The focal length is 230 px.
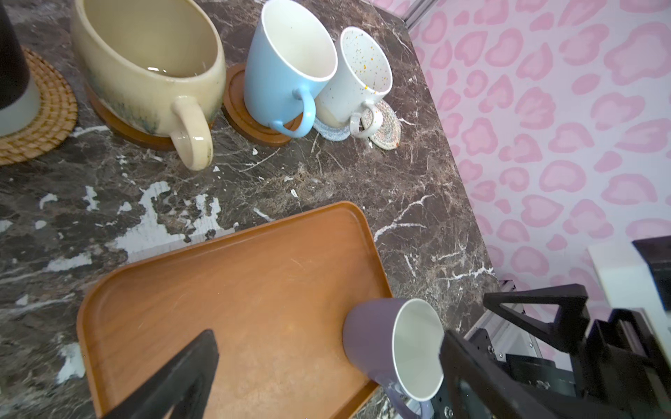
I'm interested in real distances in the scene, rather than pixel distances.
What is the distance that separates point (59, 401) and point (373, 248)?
1.056ft

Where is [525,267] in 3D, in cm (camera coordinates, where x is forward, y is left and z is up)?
(57.9, -49.0, -13.5)

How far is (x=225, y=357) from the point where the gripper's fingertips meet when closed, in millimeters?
176

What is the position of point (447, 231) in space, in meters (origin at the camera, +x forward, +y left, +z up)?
(0.490, -0.251, -0.044)

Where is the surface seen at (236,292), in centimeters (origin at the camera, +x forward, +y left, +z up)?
(23.9, 9.2, -7.9)

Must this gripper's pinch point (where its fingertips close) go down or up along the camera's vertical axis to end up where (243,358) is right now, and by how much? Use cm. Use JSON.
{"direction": "down", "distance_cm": 8.4}

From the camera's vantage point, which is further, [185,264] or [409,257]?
[409,257]

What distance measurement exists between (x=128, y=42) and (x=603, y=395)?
0.462 meters

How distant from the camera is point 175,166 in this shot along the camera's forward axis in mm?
241

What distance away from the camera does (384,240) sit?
0.381 meters

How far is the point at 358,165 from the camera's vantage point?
15.45 inches

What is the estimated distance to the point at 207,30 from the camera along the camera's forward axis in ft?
0.644

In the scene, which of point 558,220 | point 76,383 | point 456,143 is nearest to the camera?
point 76,383

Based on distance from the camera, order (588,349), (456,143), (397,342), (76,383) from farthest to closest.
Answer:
(456,143)
(397,342)
(588,349)
(76,383)

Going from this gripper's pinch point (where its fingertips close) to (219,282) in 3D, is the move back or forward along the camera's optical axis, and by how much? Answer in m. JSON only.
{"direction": "forward", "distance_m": 0.139}

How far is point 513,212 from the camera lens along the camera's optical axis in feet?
1.901

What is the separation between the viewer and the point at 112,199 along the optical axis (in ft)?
0.679

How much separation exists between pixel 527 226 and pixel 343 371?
1.838 feet

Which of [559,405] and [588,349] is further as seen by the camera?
[588,349]

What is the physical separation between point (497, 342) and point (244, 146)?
1.935 ft

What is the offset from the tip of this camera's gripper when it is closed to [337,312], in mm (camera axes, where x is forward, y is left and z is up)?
(202, -14, -71)

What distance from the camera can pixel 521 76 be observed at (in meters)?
0.530

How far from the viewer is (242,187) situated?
274 millimetres

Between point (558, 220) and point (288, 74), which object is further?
point (558, 220)

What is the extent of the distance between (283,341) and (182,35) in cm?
29.3

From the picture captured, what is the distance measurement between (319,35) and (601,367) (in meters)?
0.368

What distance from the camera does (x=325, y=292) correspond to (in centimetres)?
29.4
